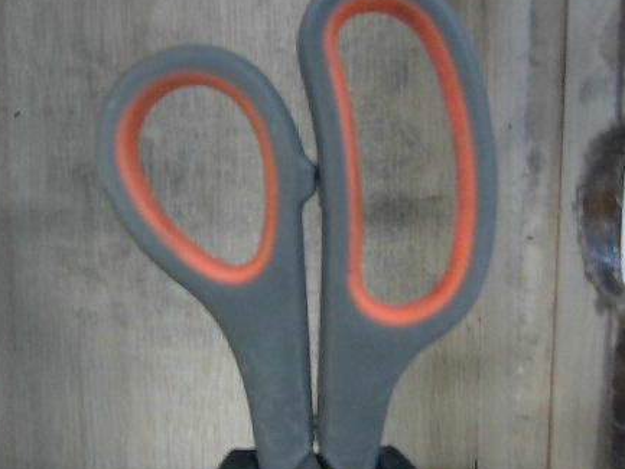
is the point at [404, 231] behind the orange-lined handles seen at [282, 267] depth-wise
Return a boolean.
true

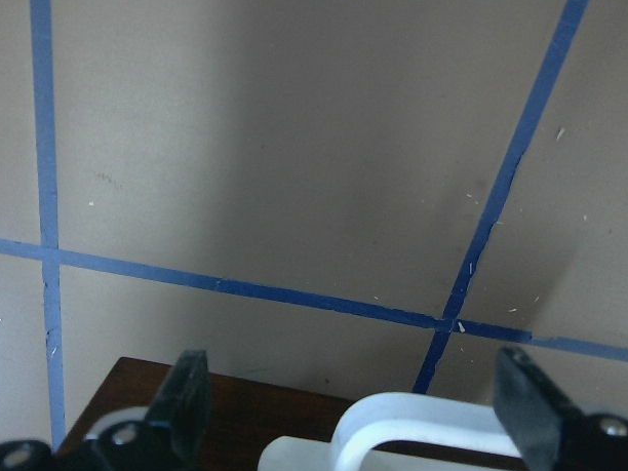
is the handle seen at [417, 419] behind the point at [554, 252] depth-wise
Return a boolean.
false

